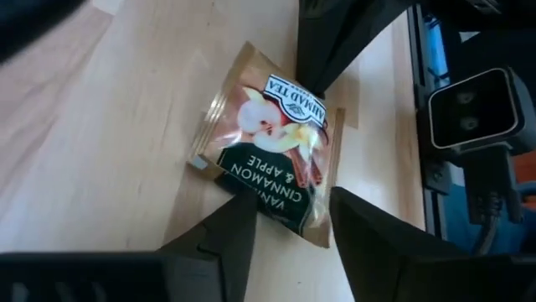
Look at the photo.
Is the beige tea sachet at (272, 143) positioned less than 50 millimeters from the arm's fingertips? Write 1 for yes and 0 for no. 1
